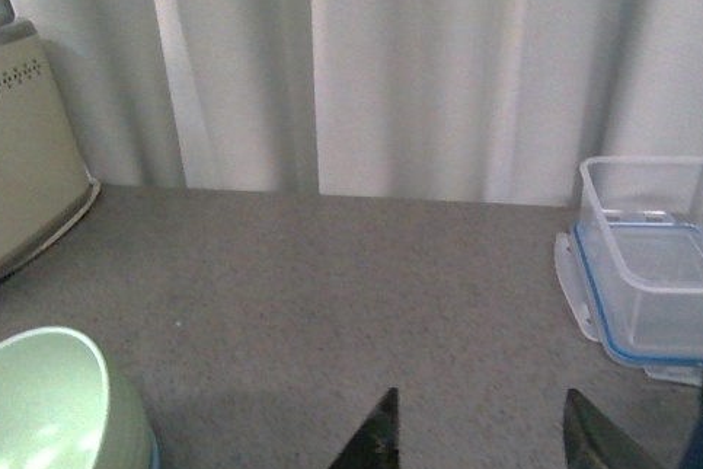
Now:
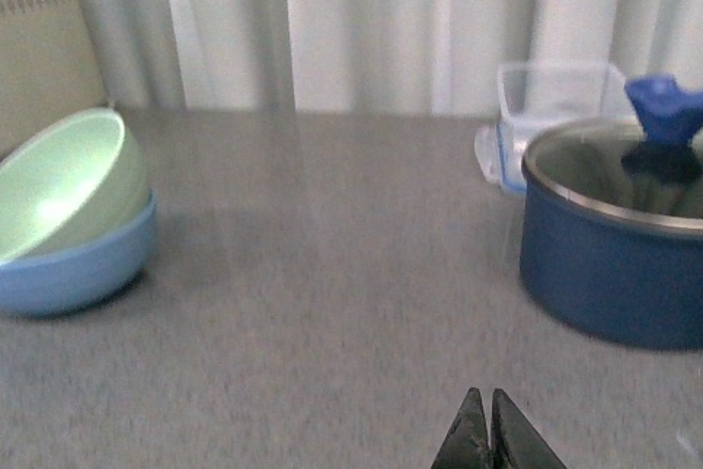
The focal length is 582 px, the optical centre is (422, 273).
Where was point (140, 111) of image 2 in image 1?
[130, 188]
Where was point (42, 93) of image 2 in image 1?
[5, 200]
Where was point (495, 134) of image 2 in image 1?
[576, 249]
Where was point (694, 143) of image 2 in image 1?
out of view
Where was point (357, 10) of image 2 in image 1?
[399, 82]
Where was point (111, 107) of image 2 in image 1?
[94, 190]
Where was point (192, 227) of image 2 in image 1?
[206, 429]
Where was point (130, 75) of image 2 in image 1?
[117, 150]
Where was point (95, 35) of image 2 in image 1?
[74, 106]
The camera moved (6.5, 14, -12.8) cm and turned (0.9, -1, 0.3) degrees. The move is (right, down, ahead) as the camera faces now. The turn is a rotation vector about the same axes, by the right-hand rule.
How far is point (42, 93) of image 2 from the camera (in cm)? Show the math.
Same point in image 1: (5, 200)
Lens distortion: small
Without the rotation = (5, 200) rotated by (-0.9, 1, -0.3) degrees = (21, 212)
Disparity in y = 212 - 93 = 119 px
Pixels from centre = 212 - 273 = -61 px
Depth = (focal length · move down - pixels from centre · move ahead) / disparity = (582 · 14 - (-61) · (-12.8)) / 119 = (8148 - 780.8) / 119 = 7367.2 / 119 = 61.9 cm
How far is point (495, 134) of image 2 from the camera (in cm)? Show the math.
Same point in image 1: (576, 249)
Lens distortion: small
Without the rotation = (576, 249) rotated by (-0.9, 1, -0.3) degrees = (587, 257)
Disparity in y = 257 - 134 = 123 px
Pixels from centre = 257 - 273 = -16 px
Depth = (focal length · move down - pixels from centre · move ahead) / disparity = (582 · 14 - (-16) · (-12.8)) / 123 = (8148 - 204.8) / 123 = 7943.2 / 123 = 64.6 cm
